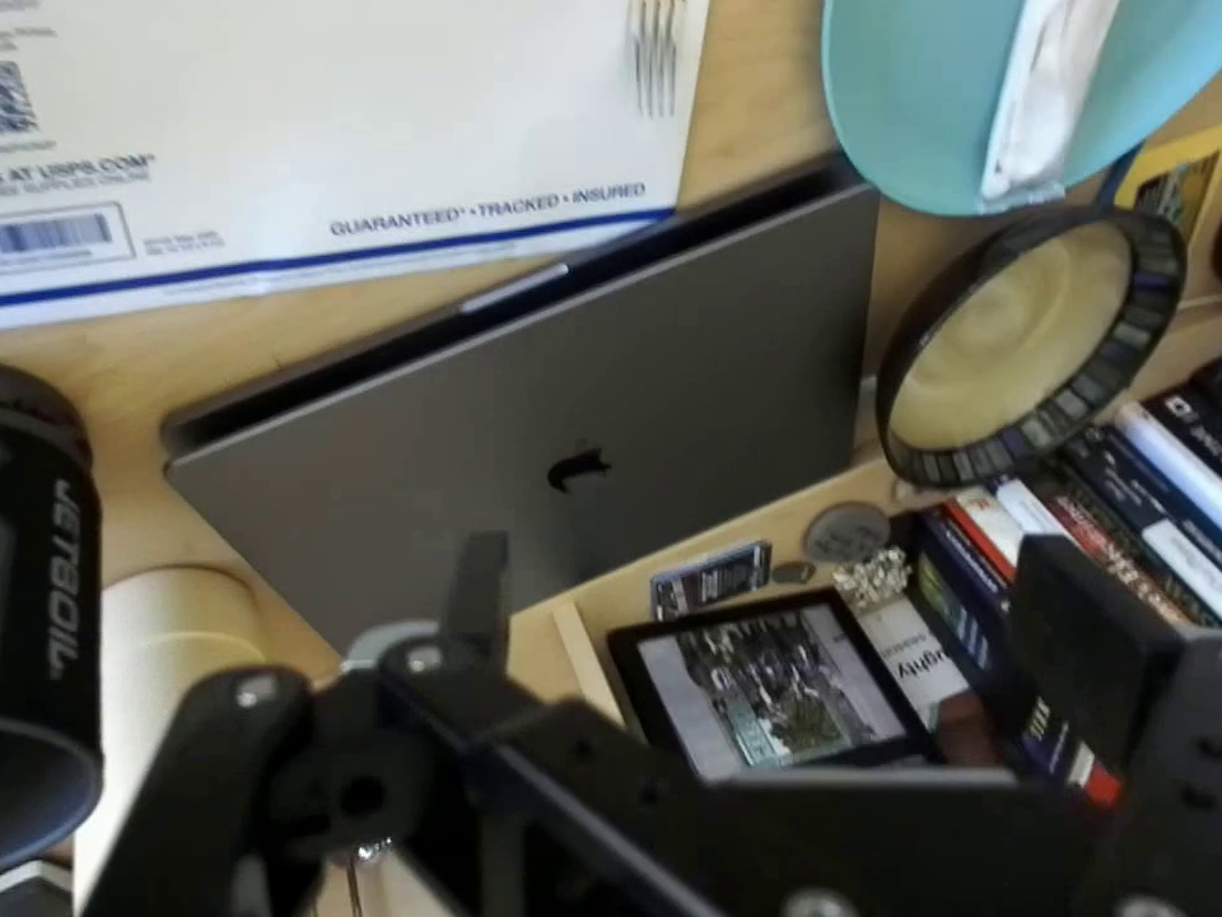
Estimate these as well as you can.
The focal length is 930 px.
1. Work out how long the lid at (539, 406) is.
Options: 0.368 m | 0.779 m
0.368 m
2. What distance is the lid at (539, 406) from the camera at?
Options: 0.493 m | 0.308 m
0.493 m
